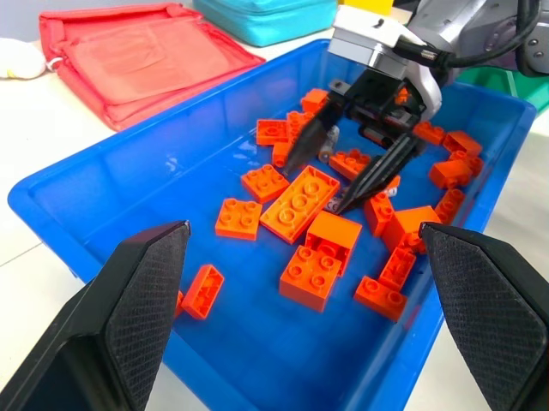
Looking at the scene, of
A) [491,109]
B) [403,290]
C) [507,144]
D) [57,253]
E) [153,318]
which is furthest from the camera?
[491,109]

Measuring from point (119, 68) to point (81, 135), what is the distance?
11.8cm

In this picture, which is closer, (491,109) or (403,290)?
(403,290)

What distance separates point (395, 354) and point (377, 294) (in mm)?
75

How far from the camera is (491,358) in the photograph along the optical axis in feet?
0.226

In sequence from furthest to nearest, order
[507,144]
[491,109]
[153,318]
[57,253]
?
[491,109] > [507,144] > [57,253] > [153,318]

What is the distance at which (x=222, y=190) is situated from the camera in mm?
285

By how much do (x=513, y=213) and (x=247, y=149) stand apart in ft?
0.788

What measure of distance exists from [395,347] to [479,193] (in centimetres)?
13.2

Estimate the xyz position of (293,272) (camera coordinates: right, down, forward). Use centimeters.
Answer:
(1.3, 4.1, 21.3)

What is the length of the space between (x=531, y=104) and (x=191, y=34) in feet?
1.379

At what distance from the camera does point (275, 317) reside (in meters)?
0.211

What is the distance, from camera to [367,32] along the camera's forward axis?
0.192 m

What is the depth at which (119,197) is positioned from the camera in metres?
0.253

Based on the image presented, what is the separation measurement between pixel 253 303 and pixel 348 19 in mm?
183

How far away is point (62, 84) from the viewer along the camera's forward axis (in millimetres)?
408

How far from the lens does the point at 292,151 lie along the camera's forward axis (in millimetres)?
284

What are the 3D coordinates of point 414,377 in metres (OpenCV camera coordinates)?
(0.056, 0.067, 0.132)

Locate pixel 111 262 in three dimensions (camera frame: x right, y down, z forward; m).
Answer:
(-0.034, 0.012, 0.072)

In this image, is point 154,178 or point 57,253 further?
point 154,178

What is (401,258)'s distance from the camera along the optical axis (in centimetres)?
23.2

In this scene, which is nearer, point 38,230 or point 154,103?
point 38,230

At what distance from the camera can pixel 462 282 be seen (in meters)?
0.079
